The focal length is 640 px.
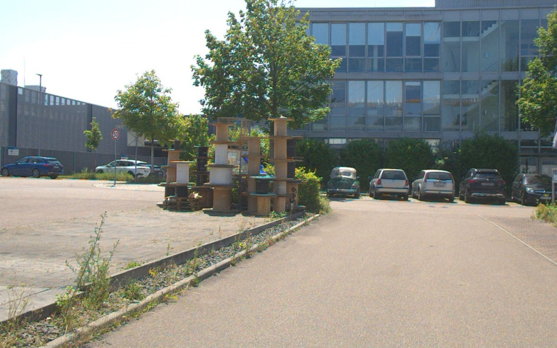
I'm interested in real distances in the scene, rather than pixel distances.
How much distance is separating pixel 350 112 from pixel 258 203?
23055 mm

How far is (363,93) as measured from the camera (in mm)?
41830

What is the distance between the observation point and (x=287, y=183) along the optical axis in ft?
66.8

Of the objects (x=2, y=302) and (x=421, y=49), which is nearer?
(x=2, y=302)

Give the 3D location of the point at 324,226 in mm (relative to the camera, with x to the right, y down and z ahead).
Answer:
(1263, 1370, 17638)

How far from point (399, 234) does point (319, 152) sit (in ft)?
73.1

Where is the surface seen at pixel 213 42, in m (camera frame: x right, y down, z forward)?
(-3.29, -6.36, 32.58)

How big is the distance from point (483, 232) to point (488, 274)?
264 inches

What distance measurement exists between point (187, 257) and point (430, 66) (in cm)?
3775

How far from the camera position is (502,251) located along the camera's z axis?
1243 centimetres

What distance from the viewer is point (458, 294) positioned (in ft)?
26.6

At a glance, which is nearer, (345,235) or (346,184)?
(345,235)

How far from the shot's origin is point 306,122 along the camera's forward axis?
115ft

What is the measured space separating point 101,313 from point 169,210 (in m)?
13.5

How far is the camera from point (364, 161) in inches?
1500

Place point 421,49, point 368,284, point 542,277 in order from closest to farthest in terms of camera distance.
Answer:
1. point 368,284
2. point 542,277
3. point 421,49

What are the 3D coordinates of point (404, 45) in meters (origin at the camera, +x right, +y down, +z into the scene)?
(8.15, -7.91, 41.52)

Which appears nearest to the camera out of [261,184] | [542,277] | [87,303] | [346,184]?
[87,303]

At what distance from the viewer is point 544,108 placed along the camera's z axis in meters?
32.7

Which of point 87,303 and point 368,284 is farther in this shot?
point 368,284

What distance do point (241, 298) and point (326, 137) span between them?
3436cm

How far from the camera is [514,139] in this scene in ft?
125

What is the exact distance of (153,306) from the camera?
7140 millimetres
